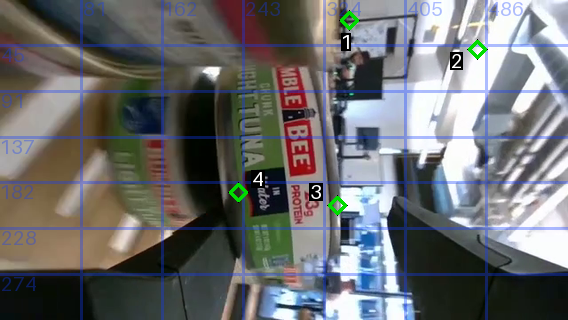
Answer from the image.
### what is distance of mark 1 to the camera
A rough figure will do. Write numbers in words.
three hundred forty-nine centimetres

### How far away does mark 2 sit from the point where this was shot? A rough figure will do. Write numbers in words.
three hundred thirty-two centimetres

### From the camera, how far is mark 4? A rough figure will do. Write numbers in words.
nine centimetres

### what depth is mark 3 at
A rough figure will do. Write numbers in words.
nine centimetres

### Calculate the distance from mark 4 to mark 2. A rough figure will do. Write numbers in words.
four hundred sixteen centimetres

